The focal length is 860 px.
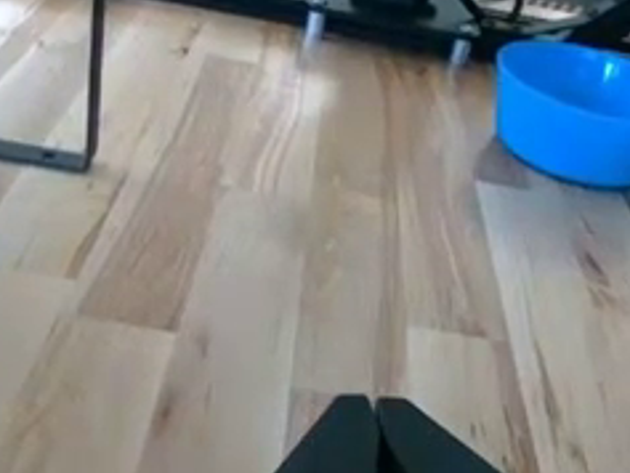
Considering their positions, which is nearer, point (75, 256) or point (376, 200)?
point (75, 256)

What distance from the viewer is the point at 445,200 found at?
458mm

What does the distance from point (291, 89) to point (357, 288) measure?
0.702 ft

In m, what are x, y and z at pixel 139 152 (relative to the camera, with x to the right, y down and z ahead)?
(-0.090, -0.042, 0.445)

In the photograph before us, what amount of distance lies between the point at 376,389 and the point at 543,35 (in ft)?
1.411

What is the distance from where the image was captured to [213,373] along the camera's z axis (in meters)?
0.310

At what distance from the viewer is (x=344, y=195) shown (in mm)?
444

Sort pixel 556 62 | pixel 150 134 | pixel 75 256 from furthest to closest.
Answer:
1. pixel 556 62
2. pixel 150 134
3. pixel 75 256

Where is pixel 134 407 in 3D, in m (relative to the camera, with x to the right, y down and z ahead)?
(-0.061, 0.058, 0.288)

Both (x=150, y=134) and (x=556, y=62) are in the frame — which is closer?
(x=150, y=134)

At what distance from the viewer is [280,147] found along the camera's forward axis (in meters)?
0.477

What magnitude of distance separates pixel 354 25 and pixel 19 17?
0.233 metres

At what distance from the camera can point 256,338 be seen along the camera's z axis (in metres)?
0.333

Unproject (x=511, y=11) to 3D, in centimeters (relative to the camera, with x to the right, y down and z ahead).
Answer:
(15.1, -17.1, 67.5)

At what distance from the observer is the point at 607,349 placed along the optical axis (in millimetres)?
368

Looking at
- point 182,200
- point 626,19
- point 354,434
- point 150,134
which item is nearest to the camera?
point 354,434

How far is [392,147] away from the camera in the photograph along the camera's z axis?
0.502 meters

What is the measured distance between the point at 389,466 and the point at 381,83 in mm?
520

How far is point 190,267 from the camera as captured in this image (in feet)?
1.199

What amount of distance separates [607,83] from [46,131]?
1.143 ft

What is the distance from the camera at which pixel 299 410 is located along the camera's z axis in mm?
301

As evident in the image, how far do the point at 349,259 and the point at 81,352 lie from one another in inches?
5.31
